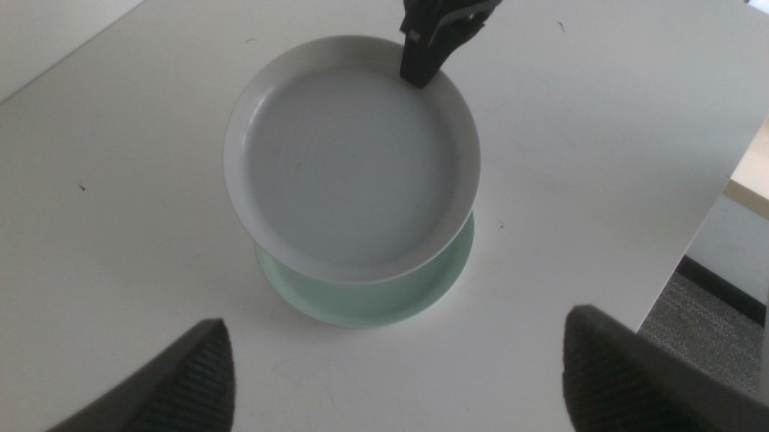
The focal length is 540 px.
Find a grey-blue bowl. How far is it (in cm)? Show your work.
Pixel: (352, 159)
Opposite edges: (224, 160), (480, 160)
Size in pixels = 480 - 224 = 256 px
True size ≈ 17.8 cm
Depth = focal length * true size / size in pixels = 540 * 17.8 / 256 = 37.5 cm
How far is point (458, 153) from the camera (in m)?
0.391
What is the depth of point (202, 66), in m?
0.616
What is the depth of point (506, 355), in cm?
42.7
